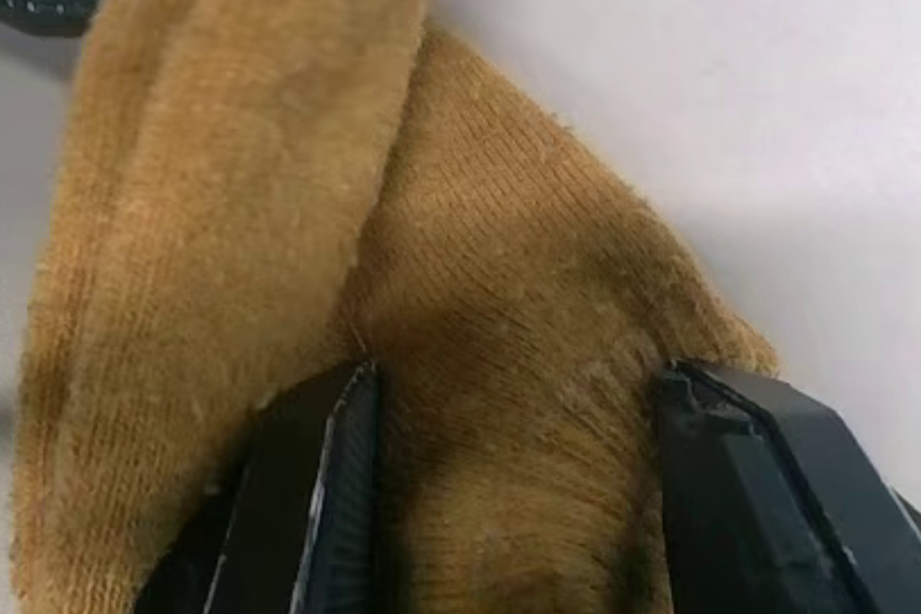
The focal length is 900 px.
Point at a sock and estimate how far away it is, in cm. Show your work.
Position in the image: (305, 184)
Opposite edges: (32, 306), (728, 311)
Size in the image = sqrt((728 - 32)^2 + (311 - 306)^2) = 696 px
Actual size: about 7.2 cm
Depth = focal length * actual size / size in the image = 900 * 7.2 / 696 = 9.3 cm
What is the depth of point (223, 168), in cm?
8.3
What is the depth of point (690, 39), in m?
0.149
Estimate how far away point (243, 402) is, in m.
0.084
